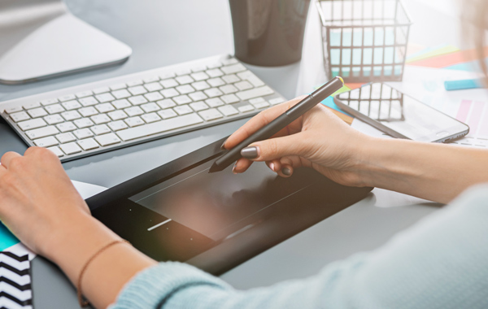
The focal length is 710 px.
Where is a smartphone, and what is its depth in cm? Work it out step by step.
Position in the image: (400, 115)
Opposite edges: (337, 95), (465, 134)
Apparent size = sqrt((465 - 337)^2 + (134 - 95)^2) = 134 px
Real size ≈ 13.6 cm
Depth = focal length * real size / apparent size = 710 * 13.6 / 134 = 72.1 cm
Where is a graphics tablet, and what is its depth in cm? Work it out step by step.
Position in the image: (215, 211)
Opposite edges: (93, 215), (367, 193)
Apparent size = sqrt((367 - 93)^2 + (215 - 193)^2) = 275 px
Real size ≈ 23.0 cm
Depth = focal length * real size / apparent size = 710 * 23.0 / 275 = 59.4 cm
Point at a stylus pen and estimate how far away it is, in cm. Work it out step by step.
Position in the image: (280, 122)
Opposite edges: (208, 171), (342, 80)
Apparent size = sqrt((342 - 208)^2 + (171 - 80)^2) = 162 px
Real size ≈ 14.7 cm
Depth = focal length * real size / apparent size = 710 * 14.7 / 162 = 64.4 cm
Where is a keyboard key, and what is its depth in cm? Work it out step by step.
Position in the image: (159, 127)
Opposite edges: (119, 136), (201, 118)
Apparent size = sqrt((201 - 119)^2 + (136 - 118)^2) = 84 px
Real size ≈ 8.4 cm
Depth = focal length * real size / apparent size = 710 * 8.4 / 84 = 71.0 cm
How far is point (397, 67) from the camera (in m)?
0.799
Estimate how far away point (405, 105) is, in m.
0.731
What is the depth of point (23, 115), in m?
0.699
